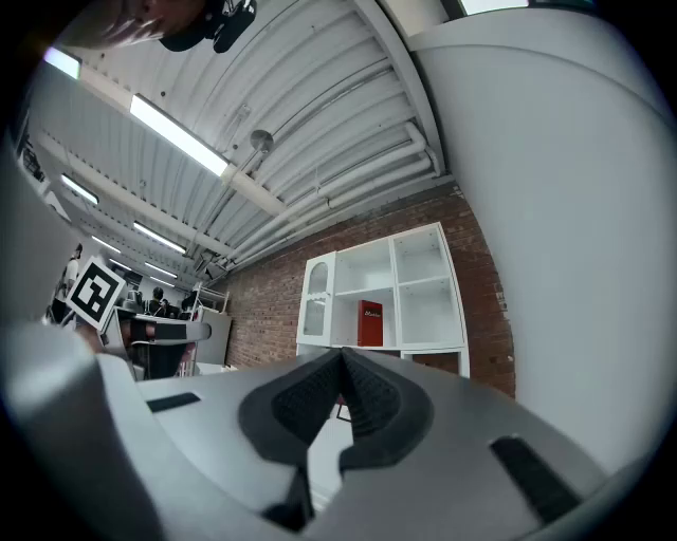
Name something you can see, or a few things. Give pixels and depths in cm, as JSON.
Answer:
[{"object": "book", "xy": [369, 322], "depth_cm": 86.5}]

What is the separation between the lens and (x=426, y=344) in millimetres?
622

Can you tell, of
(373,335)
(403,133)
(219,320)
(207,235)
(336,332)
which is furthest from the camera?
(207,235)

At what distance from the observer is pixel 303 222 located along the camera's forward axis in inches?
70.12

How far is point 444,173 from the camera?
1238 mm

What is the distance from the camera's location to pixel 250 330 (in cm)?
208.2

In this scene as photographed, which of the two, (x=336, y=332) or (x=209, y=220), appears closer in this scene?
(x=336, y=332)

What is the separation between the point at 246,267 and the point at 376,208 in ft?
9.128

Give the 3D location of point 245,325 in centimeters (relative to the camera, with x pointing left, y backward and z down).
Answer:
(148.2, -220.0, 89.2)

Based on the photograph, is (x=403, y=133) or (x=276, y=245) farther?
(x=276, y=245)

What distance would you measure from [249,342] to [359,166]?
2661mm

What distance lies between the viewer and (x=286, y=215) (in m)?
1.696

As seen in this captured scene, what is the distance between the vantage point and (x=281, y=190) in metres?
1.847

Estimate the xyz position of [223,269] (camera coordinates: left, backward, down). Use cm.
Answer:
(270.8, -320.8, 2.6)

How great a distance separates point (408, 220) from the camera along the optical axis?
129.3cm

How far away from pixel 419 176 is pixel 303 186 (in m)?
1.304

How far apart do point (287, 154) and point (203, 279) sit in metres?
4.228

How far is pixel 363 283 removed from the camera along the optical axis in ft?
3.994
